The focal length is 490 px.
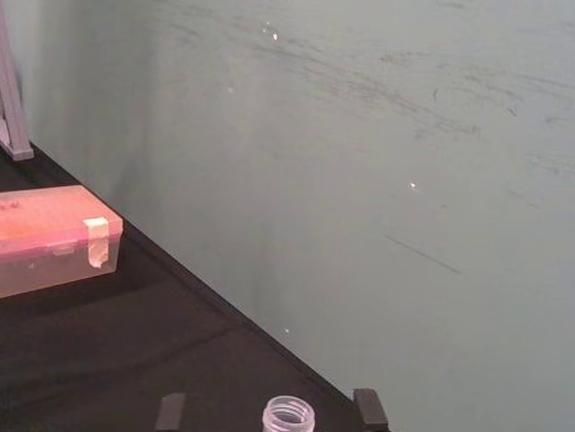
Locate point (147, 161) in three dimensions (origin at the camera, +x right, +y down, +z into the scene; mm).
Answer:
(-317, -124, 1084)

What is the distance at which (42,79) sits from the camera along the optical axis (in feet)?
4.47

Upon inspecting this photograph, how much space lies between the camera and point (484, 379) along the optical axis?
67.1 cm

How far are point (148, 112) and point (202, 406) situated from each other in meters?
0.84

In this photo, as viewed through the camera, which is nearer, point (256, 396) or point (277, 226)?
point (256, 396)

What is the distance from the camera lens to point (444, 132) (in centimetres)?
65.3

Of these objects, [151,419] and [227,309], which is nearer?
[151,419]

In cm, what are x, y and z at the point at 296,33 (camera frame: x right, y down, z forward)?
(1.3, -28.4, 77.6)

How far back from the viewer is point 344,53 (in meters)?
0.73

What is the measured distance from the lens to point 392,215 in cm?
72.1

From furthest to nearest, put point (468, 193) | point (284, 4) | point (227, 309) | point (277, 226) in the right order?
point (277, 226) > point (284, 4) > point (468, 193) > point (227, 309)

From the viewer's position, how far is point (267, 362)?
38.3cm

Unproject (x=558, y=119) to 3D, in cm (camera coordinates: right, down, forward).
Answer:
(29.9, -10.7, 56.6)

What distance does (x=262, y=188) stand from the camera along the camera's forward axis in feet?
2.87

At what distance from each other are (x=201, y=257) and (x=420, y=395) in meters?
0.51

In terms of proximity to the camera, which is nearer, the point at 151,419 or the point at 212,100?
the point at 151,419

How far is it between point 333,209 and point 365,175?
80 mm

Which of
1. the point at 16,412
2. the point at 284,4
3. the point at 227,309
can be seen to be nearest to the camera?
the point at 16,412

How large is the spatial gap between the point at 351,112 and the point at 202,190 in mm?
374

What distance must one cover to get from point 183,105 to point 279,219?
0.32m

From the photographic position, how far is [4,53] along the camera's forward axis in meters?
0.57

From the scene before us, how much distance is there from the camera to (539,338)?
61.6 centimetres

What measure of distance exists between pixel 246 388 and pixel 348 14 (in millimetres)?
564
